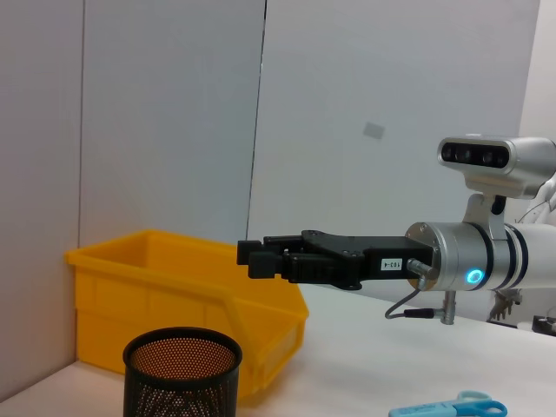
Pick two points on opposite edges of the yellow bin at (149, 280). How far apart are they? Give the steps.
True span: about 23.7 cm
Edge pixels: (76, 289), (303, 334)
Apparent span = sqrt((303 - 76)^2 + (334 - 289)^2) = 231 px
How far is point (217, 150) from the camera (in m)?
0.779
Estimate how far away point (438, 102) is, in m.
0.780
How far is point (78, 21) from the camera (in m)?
0.497
